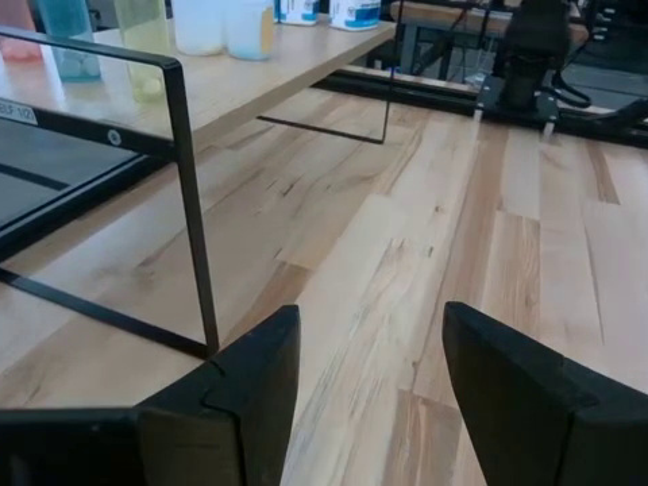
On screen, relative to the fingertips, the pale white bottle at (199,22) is higher.
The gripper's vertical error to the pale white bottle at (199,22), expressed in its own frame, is 0.101 meters up.
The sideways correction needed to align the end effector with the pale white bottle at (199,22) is 0.105 meters left.
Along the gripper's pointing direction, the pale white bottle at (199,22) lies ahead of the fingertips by 0.249 meters.
